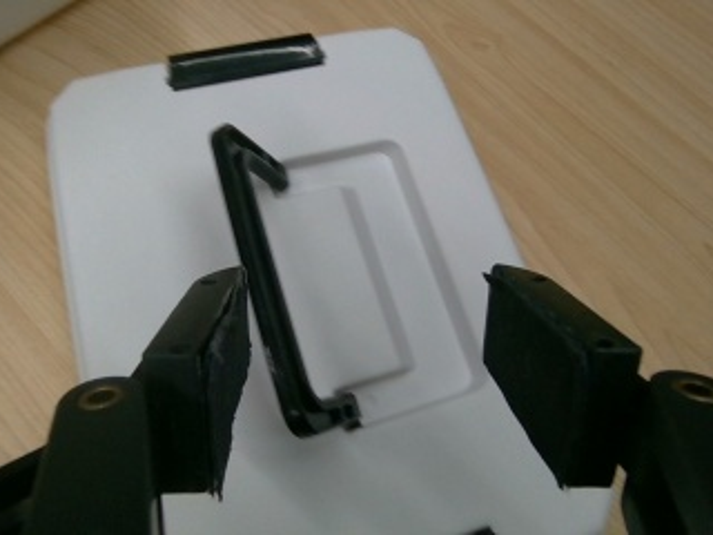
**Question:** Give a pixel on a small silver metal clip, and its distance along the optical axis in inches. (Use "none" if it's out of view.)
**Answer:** none

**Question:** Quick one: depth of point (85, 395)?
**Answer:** 2.5 inches.

